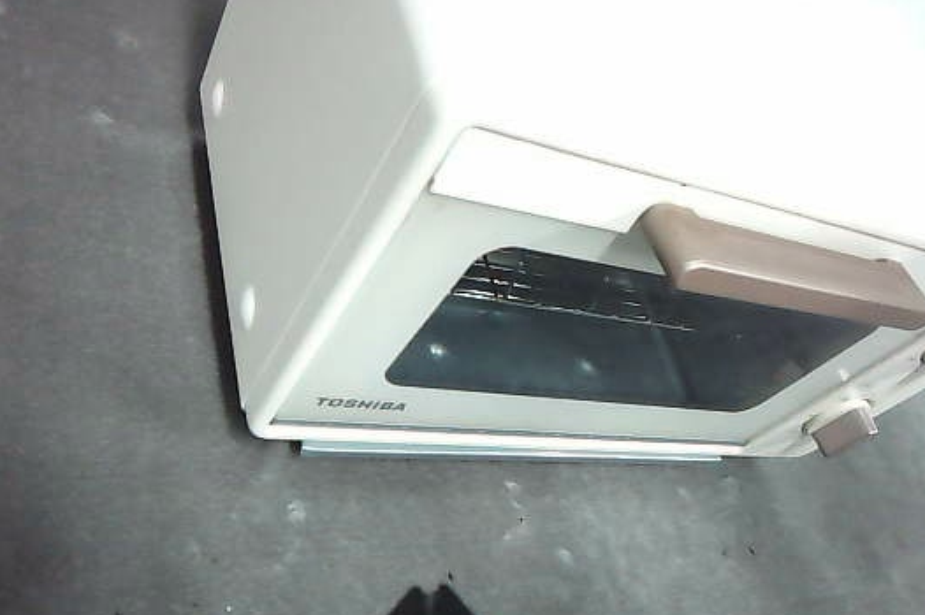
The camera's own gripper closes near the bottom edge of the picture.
What is the depth gap between the gripper fingertips and the tan handle located at x=709, y=257, along the approach direction only? I need it in cm.
I'd say 14.0 centimetres.
The tan handle located at x=709, y=257 sits on which side of the fingers, left or right?
That's right.
In the gripper's frame of reference, is the tan handle located at x=709, y=257 up or down from the jaws' axis, and how much? I need it in cm.
Shift 3.1 centimetres up to line up.
